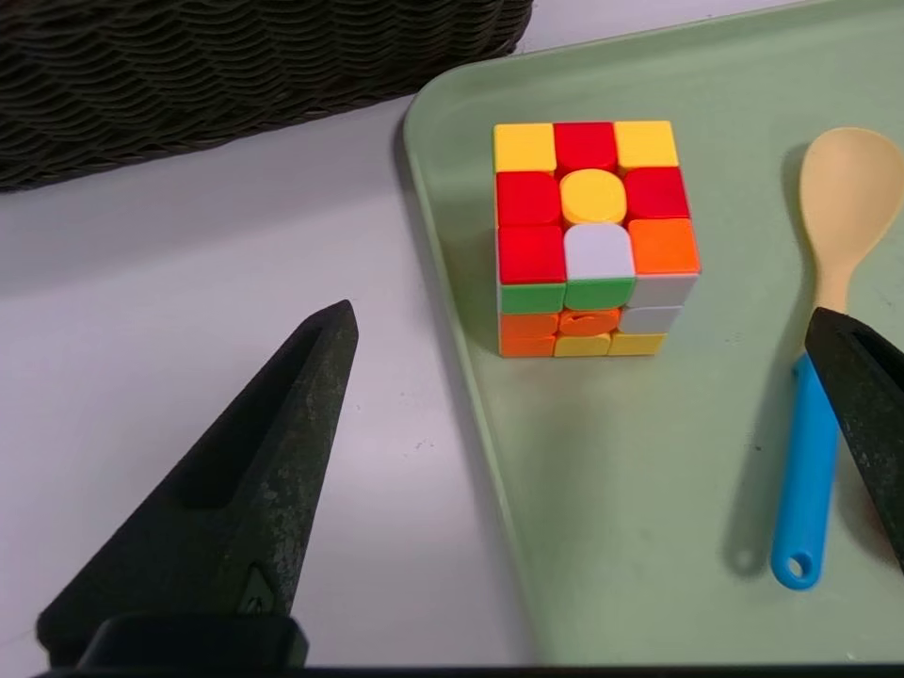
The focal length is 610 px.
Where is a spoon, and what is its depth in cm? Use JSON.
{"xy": [854, 185], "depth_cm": 23.8}
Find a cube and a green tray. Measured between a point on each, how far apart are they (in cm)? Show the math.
Cube: pixel (598, 262), depth ≈ 16.5 cm
Green tray: pixel (636, 441), depth ≈ 20.3 cm
Gap across the image ≈ 5.7 cm
Depth gap = 20.3 - 16.5 = 3.8 cm
Total distance = √(gap across the image² + depth gap²) = √(5.7² + 3.8²) = 6.9 cm
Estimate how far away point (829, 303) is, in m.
0.22
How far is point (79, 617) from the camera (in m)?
0.06
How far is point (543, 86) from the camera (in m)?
0.26
